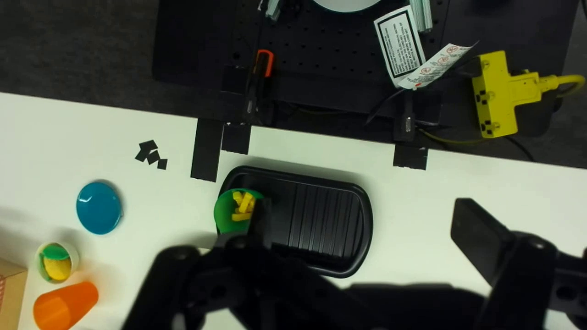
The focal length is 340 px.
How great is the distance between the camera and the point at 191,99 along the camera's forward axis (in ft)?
4.856

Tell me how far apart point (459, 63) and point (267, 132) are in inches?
11.91

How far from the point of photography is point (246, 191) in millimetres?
512

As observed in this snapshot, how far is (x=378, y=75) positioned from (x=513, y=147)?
0.993 m

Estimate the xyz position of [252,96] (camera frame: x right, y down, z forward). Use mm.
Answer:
(-61, -101, 485)

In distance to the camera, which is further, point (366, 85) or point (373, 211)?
point (373, 211)

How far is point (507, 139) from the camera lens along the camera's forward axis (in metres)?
1.203

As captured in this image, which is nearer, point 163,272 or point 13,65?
point 163,272

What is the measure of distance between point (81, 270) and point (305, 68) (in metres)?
0.579

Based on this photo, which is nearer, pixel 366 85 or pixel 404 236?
pixel 366 85

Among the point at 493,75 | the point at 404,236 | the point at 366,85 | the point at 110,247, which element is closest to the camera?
the point at 493,75

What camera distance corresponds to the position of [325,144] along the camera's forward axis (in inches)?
21.51

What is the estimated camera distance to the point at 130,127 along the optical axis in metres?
0.623

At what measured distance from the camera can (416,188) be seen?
1.708 ft

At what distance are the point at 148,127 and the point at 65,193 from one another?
0.729ft

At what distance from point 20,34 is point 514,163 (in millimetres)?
2082

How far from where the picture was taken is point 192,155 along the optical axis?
0.599m

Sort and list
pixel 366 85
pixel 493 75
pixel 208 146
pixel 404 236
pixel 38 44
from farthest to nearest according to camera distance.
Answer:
pixel 38 44
pixel 208 146
pixel 404 236
pixel 366 85
pixel 493 75

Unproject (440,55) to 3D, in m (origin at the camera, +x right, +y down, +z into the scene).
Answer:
(0.159, -0.121, 0.369)

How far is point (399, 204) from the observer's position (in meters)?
0.528

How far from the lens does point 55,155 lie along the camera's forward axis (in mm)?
657

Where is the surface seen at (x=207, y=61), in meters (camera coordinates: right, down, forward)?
(-0.142, -0.168, 0.543)

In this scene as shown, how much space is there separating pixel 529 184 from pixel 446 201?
116mm
